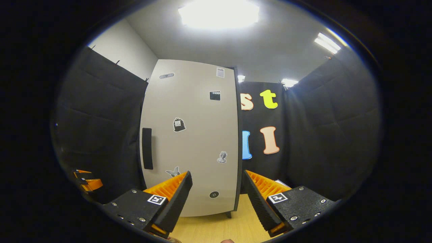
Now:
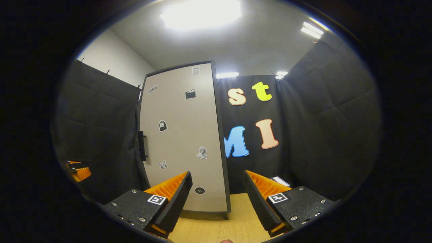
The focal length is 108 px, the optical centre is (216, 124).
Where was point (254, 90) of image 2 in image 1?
[262, 97]
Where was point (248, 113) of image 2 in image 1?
[254, 119]
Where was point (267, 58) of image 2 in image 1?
[275, 66]
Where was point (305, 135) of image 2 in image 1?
[305, 145]
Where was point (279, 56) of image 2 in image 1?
[288, 65]
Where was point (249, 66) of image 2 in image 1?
[257, 72]
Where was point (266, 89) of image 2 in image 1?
[273, 98]
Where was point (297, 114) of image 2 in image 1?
[300, 124]
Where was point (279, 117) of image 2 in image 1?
[283, 125]
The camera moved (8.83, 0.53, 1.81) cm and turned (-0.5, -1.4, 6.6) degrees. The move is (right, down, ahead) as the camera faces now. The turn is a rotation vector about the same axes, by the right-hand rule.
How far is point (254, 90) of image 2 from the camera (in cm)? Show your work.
Same point in image 1: (262, 97)
Lens distortion: too large to triangulate
Depth ≈ 112.6 cm
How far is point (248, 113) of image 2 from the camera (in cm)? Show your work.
Same point in image 1: (254, 119)
Lens distortion: small
Corrected for the turn = (254, 119) rotated by (0.5, 1.4, -6.6) degrees = (256, 113)
Disparity in x = 256 − 248 = 8 px, too small to triangulate
Depth ≈ 102.7 cm
